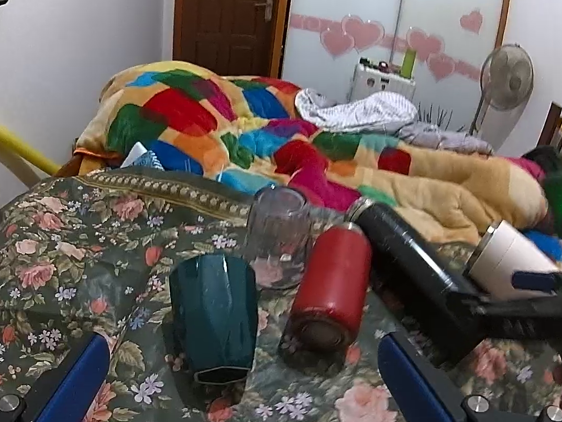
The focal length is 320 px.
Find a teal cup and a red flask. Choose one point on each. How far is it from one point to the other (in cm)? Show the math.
Teal cup: at (214, 317), depth: about 22.3 cm
Red flask: at (329, 293), depth: about 24.6 cm
Gap across the image: about 8.9 cm
Depth gap = 24.6 - 22.3 = 2.3 cm
Straight-line distance = sqrt(gap across the image^2 + depth gap^2) = sqrt(8.9^2 + 2.3^2) = 9.2 cm
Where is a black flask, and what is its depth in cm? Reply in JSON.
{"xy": [406, 262], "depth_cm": 28.7}
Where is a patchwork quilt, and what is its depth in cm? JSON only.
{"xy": [243, 126], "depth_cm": 85.1}
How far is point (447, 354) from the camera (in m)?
0.252
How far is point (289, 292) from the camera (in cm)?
31.9
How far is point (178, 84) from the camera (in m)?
0.733
